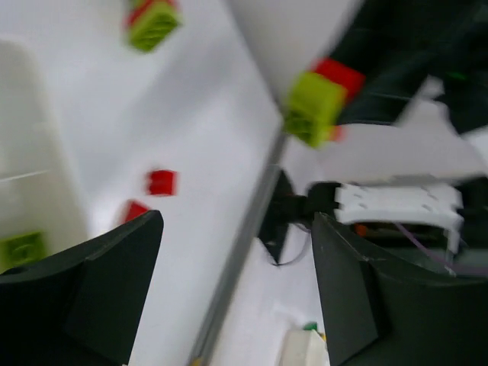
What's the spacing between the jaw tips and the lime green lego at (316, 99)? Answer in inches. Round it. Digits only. 4
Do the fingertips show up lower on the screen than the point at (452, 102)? yes
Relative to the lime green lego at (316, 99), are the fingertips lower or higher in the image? lower
